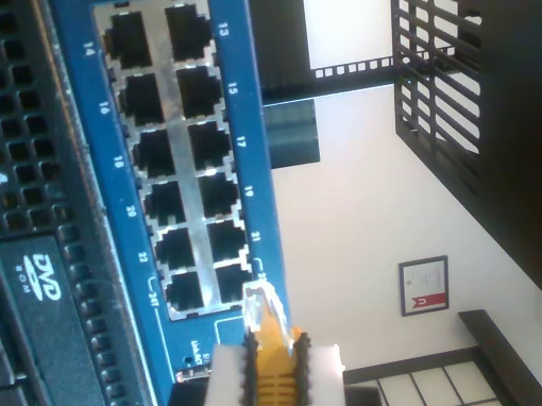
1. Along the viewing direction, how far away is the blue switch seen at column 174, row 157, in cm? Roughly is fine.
16
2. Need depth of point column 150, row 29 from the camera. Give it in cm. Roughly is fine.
15
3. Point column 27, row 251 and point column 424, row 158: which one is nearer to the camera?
point column 27, row 251
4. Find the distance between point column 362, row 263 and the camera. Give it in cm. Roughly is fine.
420
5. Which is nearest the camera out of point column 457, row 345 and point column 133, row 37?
point column 133, row 37
